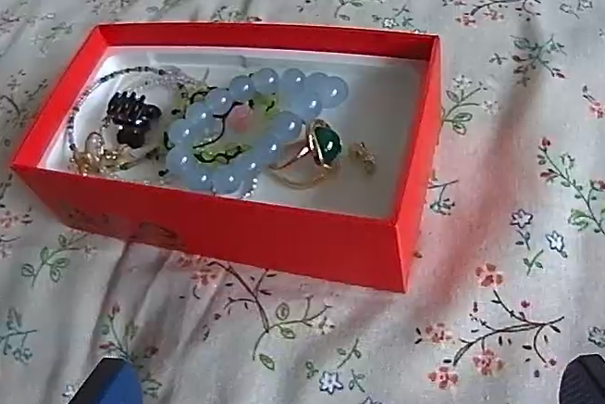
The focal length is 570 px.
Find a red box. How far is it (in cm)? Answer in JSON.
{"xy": [341, 247], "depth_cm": 20.8}
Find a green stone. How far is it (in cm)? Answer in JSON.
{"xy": [327, 138], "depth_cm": 21.5}
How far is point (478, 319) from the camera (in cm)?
22.2
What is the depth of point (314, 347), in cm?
22.3
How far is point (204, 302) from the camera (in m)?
0.237
